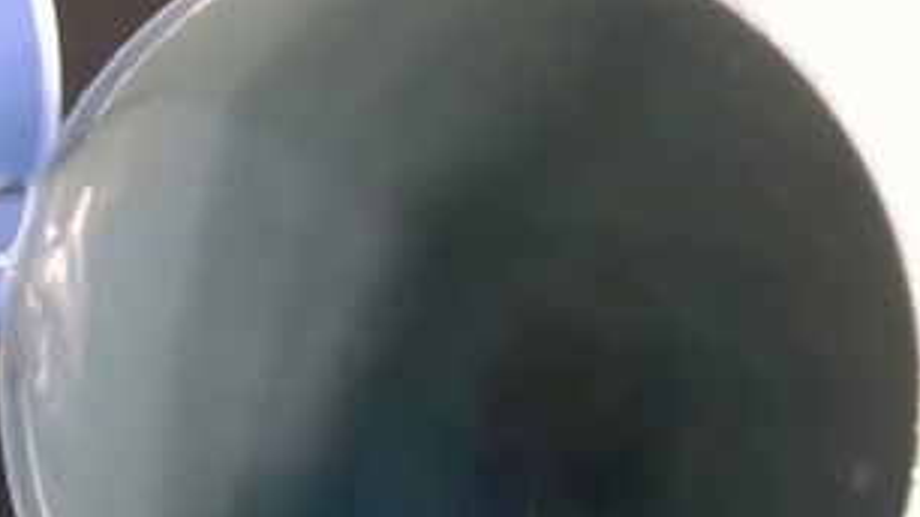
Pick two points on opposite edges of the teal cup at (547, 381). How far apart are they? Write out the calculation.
Physical span ≈ 6.7 cm
Edge pixels: (8, 450), (915, 335)
Span in pixels = √((915 − 8)² + (450 − 335)²) = 914 px
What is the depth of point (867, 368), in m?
0.08
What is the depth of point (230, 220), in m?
0.10
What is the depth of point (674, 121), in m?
0.09
